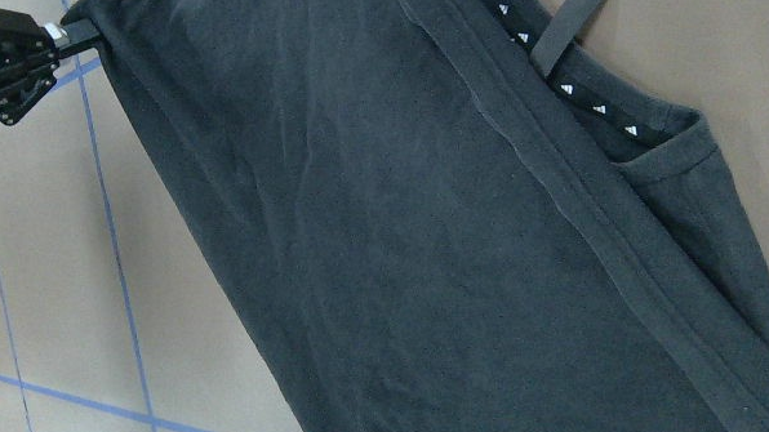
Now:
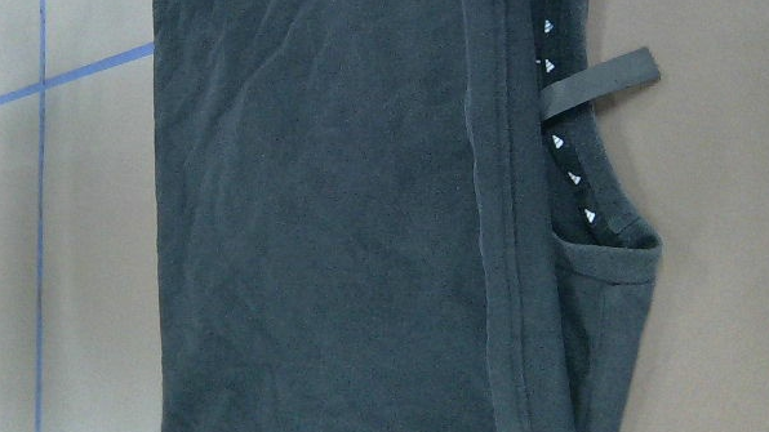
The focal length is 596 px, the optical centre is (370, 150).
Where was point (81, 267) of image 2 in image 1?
[149, 230]
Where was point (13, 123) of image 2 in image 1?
[61, 110]
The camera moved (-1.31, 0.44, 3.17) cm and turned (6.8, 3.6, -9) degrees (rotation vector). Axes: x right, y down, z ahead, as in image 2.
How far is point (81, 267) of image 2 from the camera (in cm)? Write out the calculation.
Same point in image 1: (149, 230)
Lens distortion: small
Corrected for the turn = (149, 230) rotated by (-6.8, -3.6, 9) degrees = (84, 266)
Shift in x = 84 - 81 = 3 px, too small to triangulate
Depth ≈ 54.4 cm
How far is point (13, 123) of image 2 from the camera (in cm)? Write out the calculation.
Same point in image 1: (61, 110)
Lens distortion: small
Corrected for the turn = (61, 110) rotated by (-6.8, -3.6, 9) degrees = (19, 128)
Shift in x = 19 - 13 = 6 px, too small to triangulate
Depth ≈ 64.3 cm
